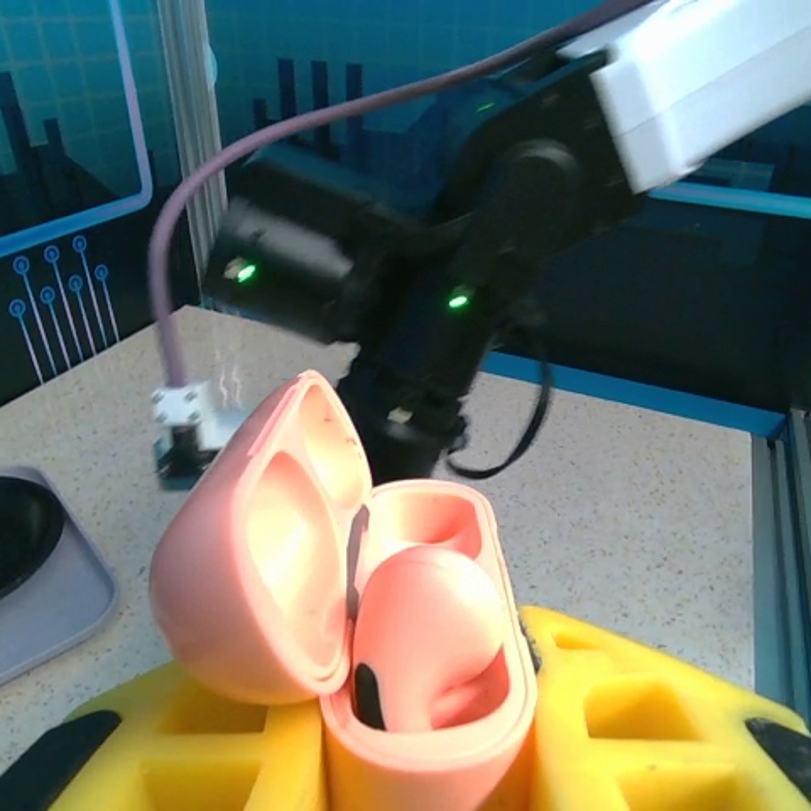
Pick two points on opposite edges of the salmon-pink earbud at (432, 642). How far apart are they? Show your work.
Actual size ~ 1.5 cm
Edge pixels: (354, 629), (498, 653)
Size in pixels = sqrt((498 - 354)**2 + (653 - 629)**2) = 146 px
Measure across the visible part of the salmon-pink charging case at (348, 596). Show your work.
Actual size ~ 4.2 cm
Edge pixels: (211, 467), (522, 759)
Size in pixels = sqrt((522 - 211)**2 + (759 - 467)**2) = 427 px
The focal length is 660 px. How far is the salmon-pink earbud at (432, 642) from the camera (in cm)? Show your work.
Depth = focal length * actual size / size in pixels = 660 * 1.5 / 146 = 6.8 cm
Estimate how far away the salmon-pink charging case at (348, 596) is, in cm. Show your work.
Depth = focal length * actual size / size in pixels = 660 * 4.2 / 427 = 6.5 cm
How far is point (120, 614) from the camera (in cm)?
44.4
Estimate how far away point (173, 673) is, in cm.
7.3
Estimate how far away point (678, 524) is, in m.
0.538
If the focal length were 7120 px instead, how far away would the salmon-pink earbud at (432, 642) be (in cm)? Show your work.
Depth = focal length * actual size / size in pixels = 7120 * 1.5 / 146 = 73.2 cm
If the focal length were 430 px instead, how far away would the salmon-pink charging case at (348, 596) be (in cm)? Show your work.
Depth = focal length * actual size / size in pixels = 430 * 4.2 / 427 = 4.2 cm
